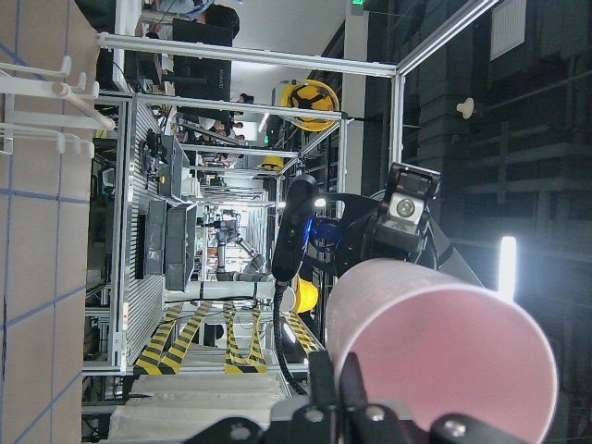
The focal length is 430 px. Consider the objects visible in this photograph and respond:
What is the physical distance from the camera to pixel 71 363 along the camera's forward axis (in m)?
1.132

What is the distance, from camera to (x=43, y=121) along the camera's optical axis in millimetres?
737

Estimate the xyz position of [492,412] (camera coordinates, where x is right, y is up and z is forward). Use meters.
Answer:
(0.074, -0.072, 0.164)

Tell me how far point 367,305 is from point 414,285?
1.8 centimetres

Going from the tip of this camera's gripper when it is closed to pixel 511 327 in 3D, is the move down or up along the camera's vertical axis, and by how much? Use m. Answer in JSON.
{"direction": "up", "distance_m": 0.019}

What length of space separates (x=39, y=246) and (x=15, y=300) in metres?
0.136

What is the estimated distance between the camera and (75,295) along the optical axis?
1132 mm

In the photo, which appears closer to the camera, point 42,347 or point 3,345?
point 3,345

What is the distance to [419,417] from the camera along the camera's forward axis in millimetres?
186

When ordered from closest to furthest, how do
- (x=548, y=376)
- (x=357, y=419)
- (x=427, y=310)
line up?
(x=357, y=419)
(x=548, y=376)
(x=427, y=310)

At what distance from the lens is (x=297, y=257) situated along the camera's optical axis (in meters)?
0.343

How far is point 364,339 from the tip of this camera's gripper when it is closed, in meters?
0.065

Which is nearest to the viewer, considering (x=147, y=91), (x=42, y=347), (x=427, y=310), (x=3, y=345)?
(x=427, y=310)

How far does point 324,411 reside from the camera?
4.55 inches

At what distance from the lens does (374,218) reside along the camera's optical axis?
28.2 cm

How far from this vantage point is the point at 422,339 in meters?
0.206

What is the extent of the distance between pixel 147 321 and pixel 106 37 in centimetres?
153.8

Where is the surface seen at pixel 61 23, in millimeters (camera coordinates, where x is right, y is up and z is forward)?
(-527, 445, 949)

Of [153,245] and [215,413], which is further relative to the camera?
[215,413]

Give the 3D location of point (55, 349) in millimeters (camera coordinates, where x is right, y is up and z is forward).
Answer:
(-573, -296, 1008)

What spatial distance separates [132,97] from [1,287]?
119.5cm

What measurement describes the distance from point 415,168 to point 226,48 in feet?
3.761

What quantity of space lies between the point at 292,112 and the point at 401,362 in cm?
167.4

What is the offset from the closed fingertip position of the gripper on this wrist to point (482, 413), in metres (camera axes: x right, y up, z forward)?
(0.060, -0.017, 0.008)

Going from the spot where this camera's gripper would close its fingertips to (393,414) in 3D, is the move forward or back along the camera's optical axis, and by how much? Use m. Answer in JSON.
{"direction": "back", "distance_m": 0.047}

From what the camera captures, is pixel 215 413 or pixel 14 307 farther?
pixel 215 413

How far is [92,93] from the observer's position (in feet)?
2.291
